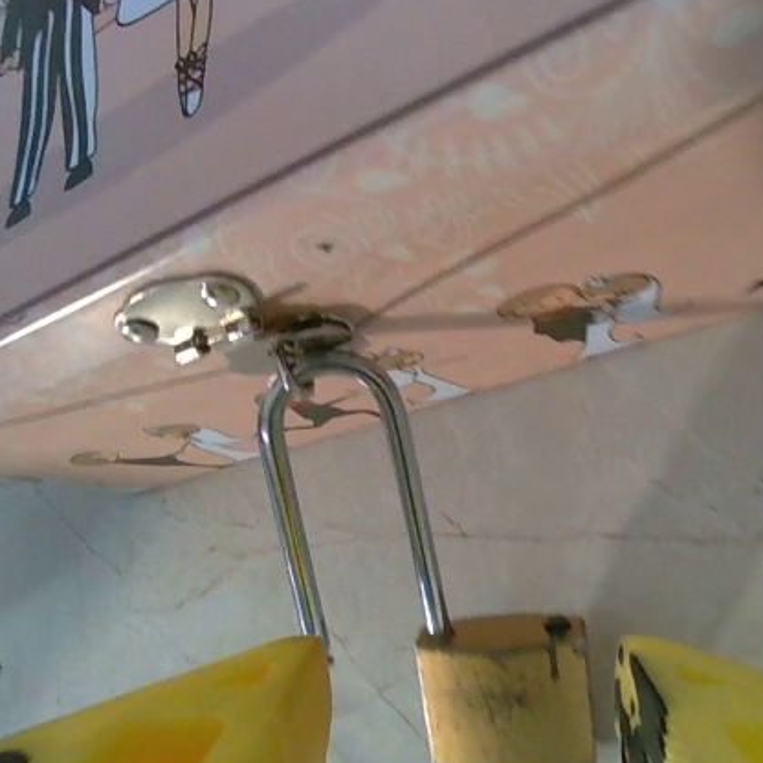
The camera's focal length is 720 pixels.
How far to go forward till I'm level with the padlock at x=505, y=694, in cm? 2.1 cm
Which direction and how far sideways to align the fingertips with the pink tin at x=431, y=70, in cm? Left 0.4 cm
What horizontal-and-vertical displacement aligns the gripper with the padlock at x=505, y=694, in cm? Right 0.6 cm; down 2.7 cm
